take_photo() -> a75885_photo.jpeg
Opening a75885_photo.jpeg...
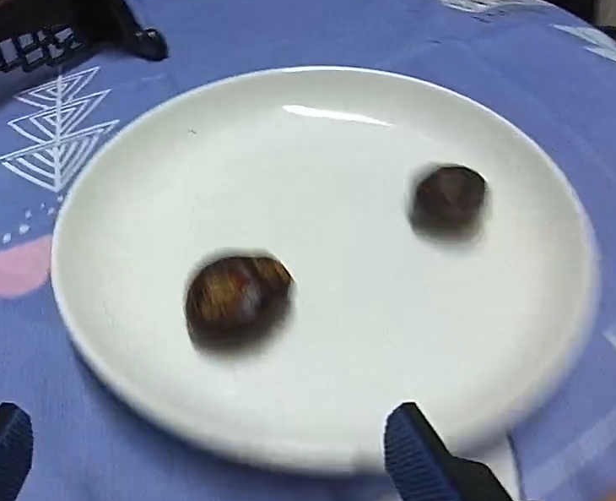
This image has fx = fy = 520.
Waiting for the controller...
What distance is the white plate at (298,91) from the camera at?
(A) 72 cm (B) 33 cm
B
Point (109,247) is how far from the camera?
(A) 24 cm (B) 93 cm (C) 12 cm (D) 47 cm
A
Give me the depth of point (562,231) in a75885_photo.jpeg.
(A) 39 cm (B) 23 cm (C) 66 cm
B
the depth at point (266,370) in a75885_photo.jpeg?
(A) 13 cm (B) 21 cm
B
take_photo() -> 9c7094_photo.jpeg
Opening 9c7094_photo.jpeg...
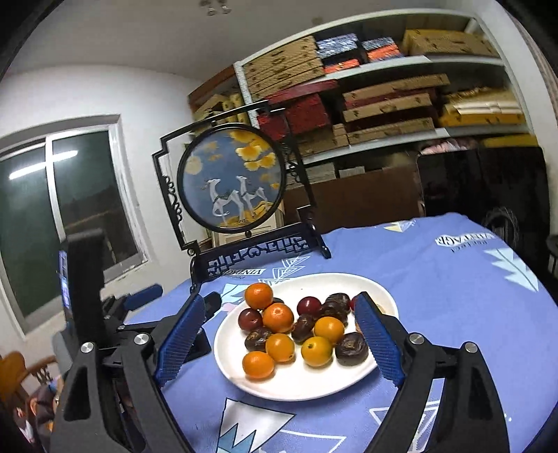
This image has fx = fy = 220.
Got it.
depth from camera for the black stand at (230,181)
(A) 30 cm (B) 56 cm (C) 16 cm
B
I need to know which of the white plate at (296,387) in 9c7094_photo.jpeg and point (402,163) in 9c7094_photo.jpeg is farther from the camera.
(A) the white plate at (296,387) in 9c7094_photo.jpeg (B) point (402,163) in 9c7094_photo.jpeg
B
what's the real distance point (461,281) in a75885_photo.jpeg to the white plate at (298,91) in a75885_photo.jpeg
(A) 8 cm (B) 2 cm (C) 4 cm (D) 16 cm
D
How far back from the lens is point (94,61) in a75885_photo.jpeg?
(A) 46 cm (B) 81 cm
A
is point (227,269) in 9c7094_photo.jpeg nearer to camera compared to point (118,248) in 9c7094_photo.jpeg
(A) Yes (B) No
A
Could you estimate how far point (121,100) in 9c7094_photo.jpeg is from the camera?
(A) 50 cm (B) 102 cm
B
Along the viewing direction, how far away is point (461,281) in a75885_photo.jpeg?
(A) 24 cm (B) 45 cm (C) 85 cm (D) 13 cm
A
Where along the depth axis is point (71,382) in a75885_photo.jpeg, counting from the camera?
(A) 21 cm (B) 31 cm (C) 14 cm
A
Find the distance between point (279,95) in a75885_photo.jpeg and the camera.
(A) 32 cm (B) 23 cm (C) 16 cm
A
